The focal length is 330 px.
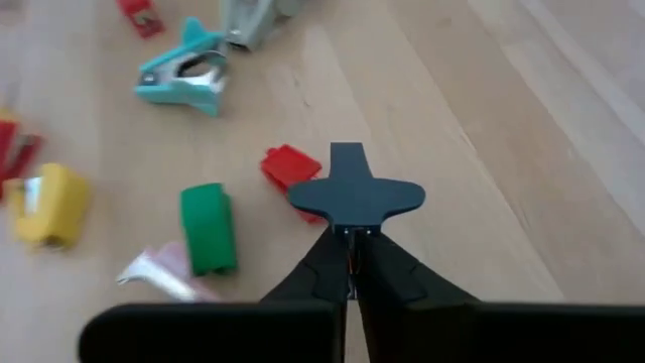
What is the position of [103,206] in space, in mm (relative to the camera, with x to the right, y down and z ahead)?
(-108, 13, 162)

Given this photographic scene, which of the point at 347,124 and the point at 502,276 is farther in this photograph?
the point at 347,124

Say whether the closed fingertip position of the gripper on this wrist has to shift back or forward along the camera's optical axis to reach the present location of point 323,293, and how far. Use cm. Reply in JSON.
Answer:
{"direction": "back", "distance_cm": 4.8}

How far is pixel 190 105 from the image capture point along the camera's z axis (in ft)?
0.607

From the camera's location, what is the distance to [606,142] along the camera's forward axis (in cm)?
16.5

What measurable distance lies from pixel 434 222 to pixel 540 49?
0.428 ft

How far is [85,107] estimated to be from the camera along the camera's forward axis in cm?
18.9

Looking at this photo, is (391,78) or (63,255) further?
(391,78)

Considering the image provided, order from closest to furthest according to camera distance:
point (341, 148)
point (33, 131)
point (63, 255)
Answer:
1. point (341, 148)
2. point (63, 255)
3. point (33, 131)

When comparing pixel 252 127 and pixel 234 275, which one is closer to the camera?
pixel 234 275

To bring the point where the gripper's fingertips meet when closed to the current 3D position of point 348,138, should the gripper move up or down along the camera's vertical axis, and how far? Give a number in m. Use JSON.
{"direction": "up", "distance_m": 0.040}

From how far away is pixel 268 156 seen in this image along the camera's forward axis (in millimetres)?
152

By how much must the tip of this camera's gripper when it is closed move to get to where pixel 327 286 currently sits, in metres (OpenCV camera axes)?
(-0.009, 0.002, -0.046)

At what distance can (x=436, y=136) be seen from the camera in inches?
6.71

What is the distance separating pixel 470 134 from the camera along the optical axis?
170 mm

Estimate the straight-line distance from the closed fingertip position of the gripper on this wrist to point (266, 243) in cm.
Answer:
5.6

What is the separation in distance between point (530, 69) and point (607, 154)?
61 millimetres

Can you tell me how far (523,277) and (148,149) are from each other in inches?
7.55

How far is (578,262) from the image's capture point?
0.141 m

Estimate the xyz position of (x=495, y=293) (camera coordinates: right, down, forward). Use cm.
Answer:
(7.4, 4.8, 13.7)

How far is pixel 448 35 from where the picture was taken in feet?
0.655

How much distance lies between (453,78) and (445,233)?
9.2 cm

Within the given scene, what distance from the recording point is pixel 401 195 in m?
0.107

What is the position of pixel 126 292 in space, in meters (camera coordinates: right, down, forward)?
(-0.086, 0.050, 0.144)

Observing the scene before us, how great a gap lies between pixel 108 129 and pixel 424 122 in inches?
6.84

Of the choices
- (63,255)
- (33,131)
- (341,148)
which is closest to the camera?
(341,148)

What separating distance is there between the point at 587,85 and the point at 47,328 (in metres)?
0.292
